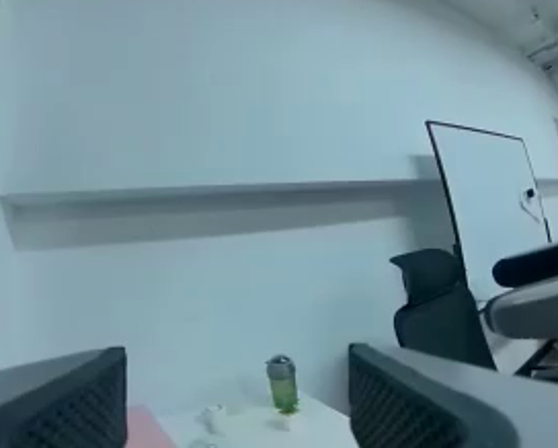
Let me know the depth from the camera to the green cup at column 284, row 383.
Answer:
2.9 feet
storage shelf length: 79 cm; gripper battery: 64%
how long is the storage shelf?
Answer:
the storage shelf is 79 cm long.
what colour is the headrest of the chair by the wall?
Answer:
black
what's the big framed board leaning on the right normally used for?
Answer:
it looks like a whiteboard, which is normally used for writing and drawing on with markers.
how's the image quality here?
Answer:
it's fairly soft and low-res, with a cool bluish tint.
